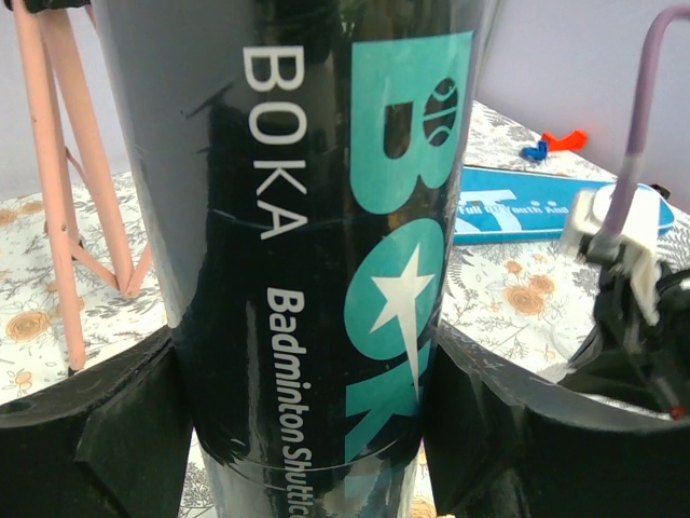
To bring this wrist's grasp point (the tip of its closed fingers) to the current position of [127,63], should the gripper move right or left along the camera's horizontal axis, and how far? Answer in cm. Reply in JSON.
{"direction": "left", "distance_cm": 2.3}

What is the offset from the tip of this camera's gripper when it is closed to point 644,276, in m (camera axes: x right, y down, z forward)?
(0.180, -0.010, 0.122)

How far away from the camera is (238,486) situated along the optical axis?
10.5cm

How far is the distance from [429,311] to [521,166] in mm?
752

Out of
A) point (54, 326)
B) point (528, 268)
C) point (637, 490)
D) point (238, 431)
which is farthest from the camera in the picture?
point (528, 268)

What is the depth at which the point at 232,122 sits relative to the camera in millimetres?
65

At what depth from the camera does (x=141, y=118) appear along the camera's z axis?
7.0 cm

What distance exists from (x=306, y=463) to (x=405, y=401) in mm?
25

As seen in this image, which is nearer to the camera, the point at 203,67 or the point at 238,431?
the point at 203,67

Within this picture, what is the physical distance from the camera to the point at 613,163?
813 millimetres

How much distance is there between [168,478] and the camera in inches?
3.91

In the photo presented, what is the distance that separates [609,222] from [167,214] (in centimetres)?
25.3

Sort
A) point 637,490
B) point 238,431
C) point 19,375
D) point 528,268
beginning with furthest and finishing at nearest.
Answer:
point 528,268 > point 19,375 > point 238,431 > point 637,490

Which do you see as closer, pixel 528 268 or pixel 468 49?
pixel 468 49

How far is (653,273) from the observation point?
0.27 meters

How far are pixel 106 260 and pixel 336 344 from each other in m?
0.52

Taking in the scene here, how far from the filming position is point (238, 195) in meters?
0.07

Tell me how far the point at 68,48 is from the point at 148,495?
1.061ft

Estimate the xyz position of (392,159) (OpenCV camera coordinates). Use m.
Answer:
(0.007, -0.015, 0.071)

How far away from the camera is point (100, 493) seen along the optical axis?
0.07m

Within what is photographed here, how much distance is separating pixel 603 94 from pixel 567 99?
2.50 inches

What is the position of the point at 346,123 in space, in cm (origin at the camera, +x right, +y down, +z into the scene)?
(0.0, -1.9, 6.6)

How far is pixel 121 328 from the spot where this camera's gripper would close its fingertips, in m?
0.38

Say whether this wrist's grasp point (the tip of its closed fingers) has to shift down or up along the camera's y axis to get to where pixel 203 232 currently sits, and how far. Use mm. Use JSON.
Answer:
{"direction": "up", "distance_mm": 25}

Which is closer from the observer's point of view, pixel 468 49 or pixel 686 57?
pixel 468 49

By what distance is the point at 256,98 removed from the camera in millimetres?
63

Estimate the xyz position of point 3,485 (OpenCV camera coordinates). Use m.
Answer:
(-0.040, 0.026, 0.051)
